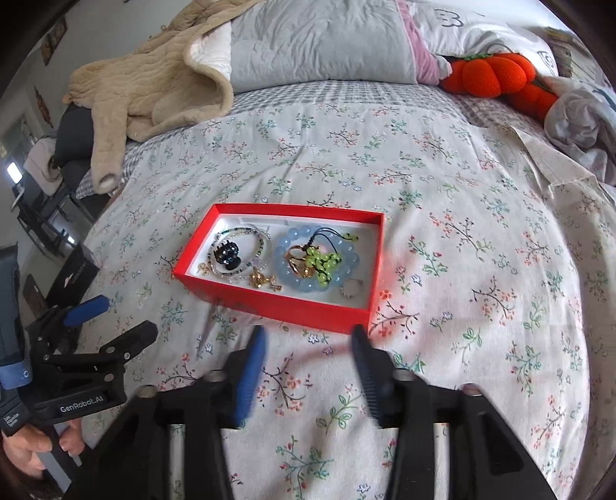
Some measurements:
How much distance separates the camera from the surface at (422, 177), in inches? Approx. 11.1 in
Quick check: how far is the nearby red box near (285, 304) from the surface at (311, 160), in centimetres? Approx. 26.9 cm
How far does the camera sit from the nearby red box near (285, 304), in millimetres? Approx. 173 mm
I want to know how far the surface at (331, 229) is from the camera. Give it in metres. Approx. 0.198 m
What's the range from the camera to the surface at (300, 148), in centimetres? Approx. 38.9 cm
